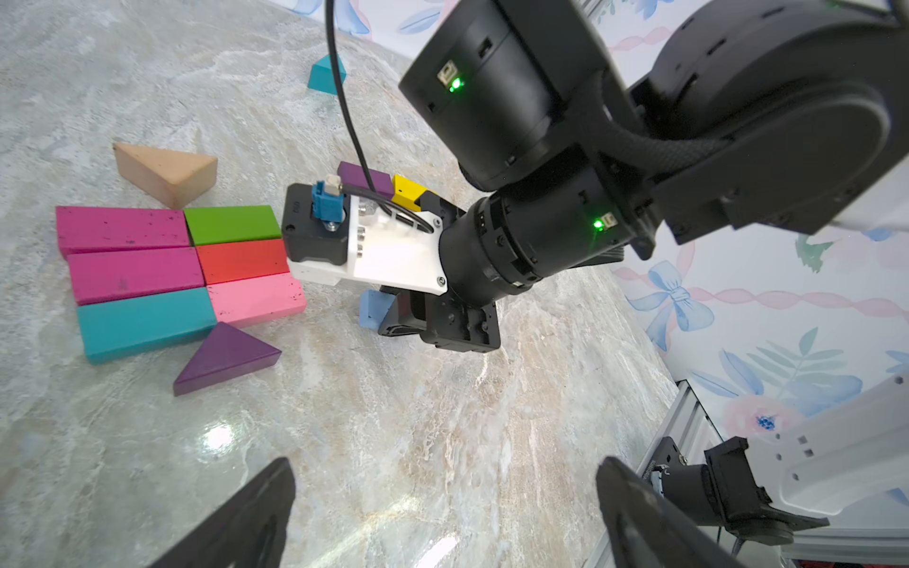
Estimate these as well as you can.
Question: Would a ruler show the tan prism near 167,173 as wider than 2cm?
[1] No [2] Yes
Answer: [2]

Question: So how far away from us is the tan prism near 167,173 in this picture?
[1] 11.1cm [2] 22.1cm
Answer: [2]

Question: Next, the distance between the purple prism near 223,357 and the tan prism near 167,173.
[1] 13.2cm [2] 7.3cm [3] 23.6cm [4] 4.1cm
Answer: [1]

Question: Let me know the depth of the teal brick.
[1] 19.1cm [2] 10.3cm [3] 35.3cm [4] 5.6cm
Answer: [1]

